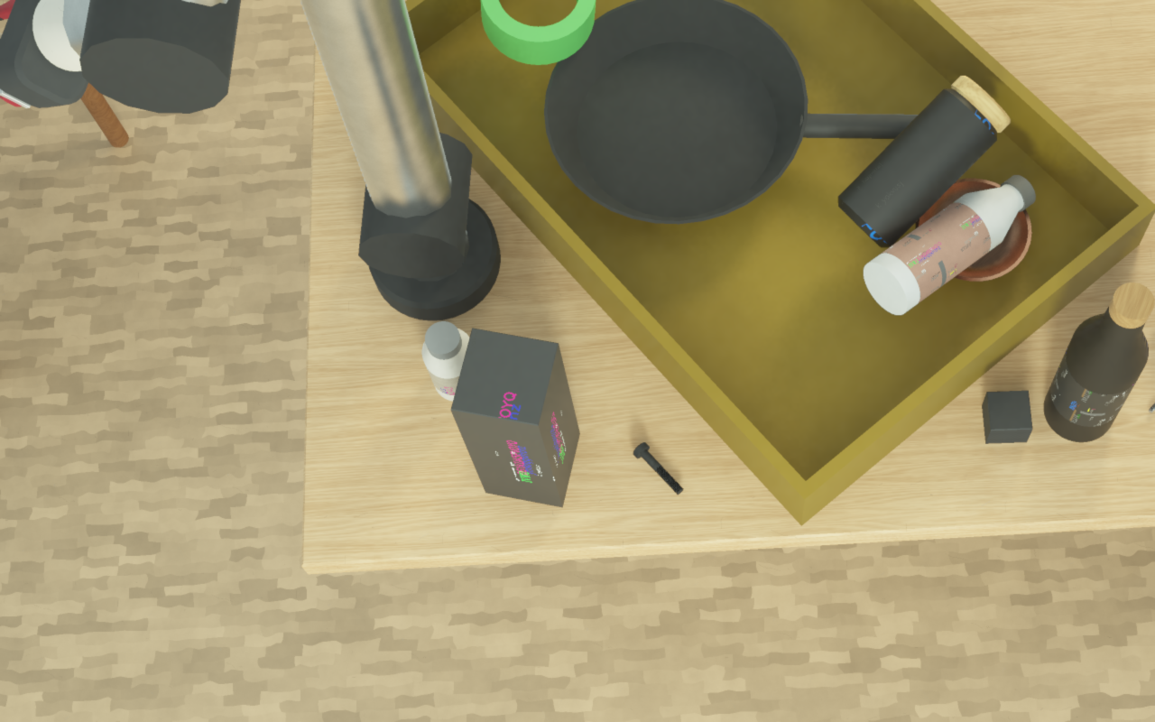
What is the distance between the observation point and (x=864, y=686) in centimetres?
218.6

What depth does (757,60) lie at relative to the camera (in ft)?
5.505

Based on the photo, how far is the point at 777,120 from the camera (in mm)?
1663

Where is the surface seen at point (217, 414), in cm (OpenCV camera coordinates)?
(-48.0, 7.2, 239.1)

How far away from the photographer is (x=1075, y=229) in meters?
1.603

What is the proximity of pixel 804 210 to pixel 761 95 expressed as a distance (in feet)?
0.410

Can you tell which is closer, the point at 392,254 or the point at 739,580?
the point at 392,254

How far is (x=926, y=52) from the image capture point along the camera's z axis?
65.69 inches

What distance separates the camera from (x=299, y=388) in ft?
7.860

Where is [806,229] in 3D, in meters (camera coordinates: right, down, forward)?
(0.207, -0.119, 1.625)

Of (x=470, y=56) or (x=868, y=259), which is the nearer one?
(x=868, y=259)

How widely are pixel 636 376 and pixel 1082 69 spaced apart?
0.510 m

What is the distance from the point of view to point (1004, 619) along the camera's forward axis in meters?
2.203

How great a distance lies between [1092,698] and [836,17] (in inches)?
36.96

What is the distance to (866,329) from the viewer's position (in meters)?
1.583

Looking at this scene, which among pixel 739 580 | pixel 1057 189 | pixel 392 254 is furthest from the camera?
pixel 739 580

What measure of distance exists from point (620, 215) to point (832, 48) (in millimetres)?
262
